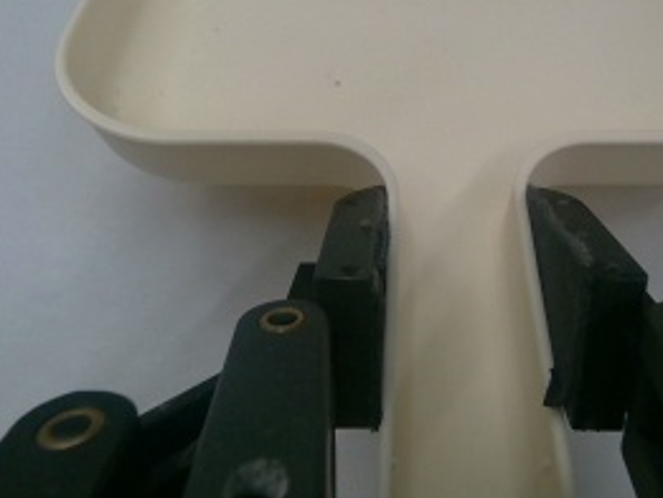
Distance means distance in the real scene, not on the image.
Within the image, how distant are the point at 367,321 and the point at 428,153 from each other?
0.062 meters

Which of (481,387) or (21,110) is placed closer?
(481,387)

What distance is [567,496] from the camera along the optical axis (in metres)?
0.073

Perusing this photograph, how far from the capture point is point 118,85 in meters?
0.135

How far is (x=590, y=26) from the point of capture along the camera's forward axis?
14.2 cm

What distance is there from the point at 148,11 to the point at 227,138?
0.266 feet

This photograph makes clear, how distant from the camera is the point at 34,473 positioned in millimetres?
52

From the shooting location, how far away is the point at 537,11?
0.149 meters

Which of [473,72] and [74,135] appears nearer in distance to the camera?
[473,72]

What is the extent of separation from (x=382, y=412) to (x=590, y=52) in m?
0.114

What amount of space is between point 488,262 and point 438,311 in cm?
1.4

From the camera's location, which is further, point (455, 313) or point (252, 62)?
point (252, 62)

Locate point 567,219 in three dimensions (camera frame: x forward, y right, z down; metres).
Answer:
(0.080, 0.036, -0.004)

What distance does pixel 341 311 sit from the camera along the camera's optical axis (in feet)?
0.242

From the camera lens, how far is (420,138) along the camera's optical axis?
12.7cm

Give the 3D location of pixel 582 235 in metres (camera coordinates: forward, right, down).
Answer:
(0.075, 0.036, -0.002)

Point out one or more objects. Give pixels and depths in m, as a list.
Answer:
- handle (455, 303): 0.100 m
- pan (458, 36): 0.147 m

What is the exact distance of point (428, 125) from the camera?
13.0 centimetres
